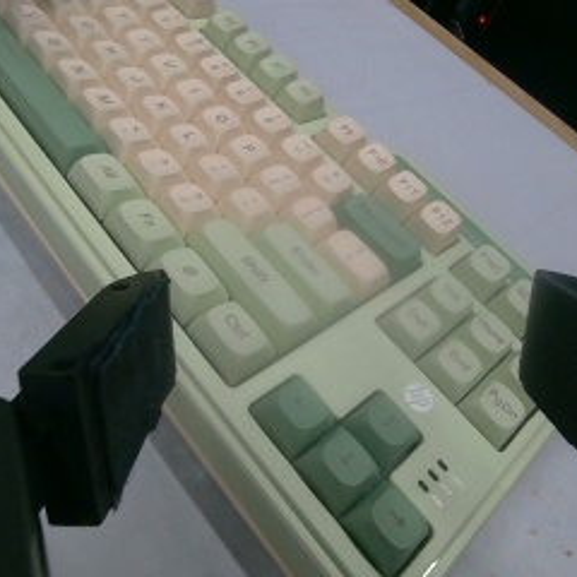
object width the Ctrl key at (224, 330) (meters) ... 0.02
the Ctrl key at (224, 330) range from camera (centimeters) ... 15
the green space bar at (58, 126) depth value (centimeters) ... 18
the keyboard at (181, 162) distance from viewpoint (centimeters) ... 19
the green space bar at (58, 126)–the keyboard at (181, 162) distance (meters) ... 0.04
